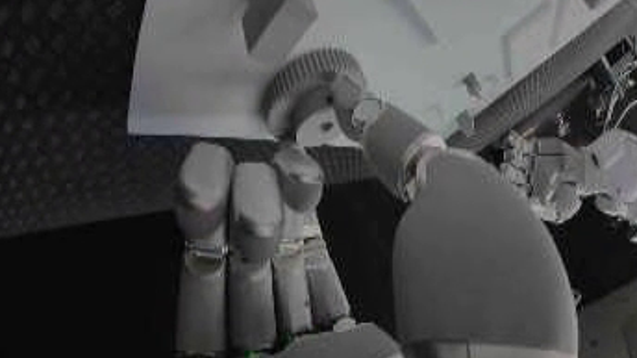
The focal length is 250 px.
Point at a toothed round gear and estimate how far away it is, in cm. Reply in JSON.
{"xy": [312, 73], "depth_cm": 11.7}
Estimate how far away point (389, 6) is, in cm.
11.1
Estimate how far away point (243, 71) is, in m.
0.106
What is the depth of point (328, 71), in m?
0.121
